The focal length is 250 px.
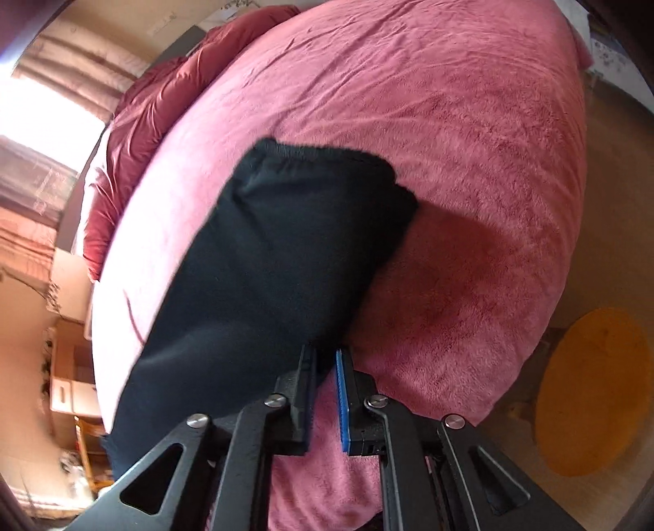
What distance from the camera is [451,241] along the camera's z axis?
0.116 m

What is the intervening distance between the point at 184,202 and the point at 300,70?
0.258 metres

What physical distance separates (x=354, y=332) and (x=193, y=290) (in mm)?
136

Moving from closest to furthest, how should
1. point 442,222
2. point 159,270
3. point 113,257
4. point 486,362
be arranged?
point 486,362, point 442,222, point 159,270, point 113,257

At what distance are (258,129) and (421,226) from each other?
24.3 cm

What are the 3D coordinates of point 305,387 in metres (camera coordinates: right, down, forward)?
(-0.007, 0.038, 0.089)

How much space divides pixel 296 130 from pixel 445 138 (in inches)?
5.76

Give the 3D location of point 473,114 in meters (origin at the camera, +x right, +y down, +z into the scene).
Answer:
(0.104, -0.120, 0.122)

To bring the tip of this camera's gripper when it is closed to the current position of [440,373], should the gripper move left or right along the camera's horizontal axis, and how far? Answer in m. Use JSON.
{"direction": "right", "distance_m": 0.053}

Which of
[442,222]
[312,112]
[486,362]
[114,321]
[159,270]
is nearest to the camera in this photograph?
[486,362]

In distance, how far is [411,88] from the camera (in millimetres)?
155

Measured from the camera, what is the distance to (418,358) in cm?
11.1

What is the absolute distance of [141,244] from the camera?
1.330 feet

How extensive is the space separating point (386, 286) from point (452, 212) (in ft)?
0.180

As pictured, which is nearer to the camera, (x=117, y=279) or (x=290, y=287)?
(x=290, y=287)

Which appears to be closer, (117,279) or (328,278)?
(328,278)

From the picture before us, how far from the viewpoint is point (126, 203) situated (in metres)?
0.814

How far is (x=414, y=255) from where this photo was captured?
0.125 m

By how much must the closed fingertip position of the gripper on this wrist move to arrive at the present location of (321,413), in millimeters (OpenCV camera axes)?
(-3, 36, 1)

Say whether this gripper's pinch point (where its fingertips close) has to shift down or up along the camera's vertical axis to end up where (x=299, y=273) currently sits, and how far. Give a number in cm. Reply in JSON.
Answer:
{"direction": "up", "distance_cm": 4.3}

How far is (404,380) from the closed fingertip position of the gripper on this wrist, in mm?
43

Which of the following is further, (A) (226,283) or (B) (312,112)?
(B) (312,112)

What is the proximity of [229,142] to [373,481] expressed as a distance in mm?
390

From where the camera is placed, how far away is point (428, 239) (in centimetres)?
12.3

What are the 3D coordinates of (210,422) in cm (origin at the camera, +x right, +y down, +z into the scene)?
(-3.7, 4.4, 6.6)

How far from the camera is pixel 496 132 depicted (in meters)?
0.111

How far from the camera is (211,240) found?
0.622ft
